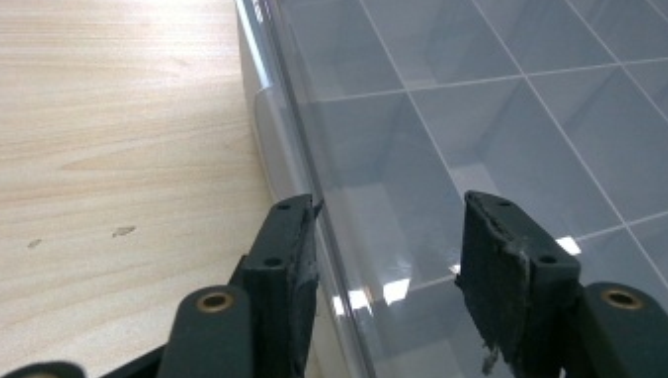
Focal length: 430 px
Camera distance of point <242, 212>?
Roughly 20.3 cm.
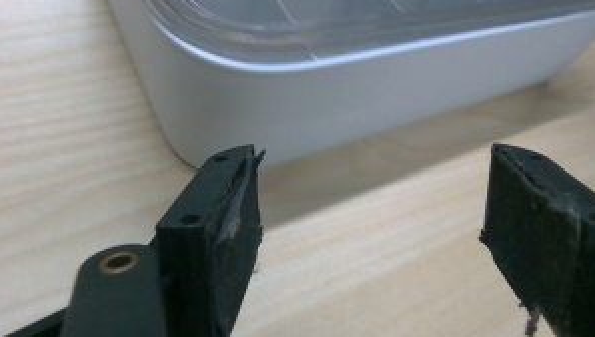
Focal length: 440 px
Camera distance of point <505, 53>?
Roughly 21.5 cm.
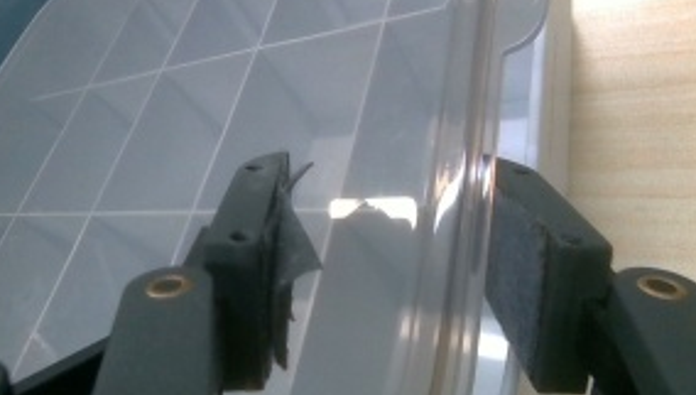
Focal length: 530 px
Camera distance of point <589, 212>?
Roughly 19.5 cm.
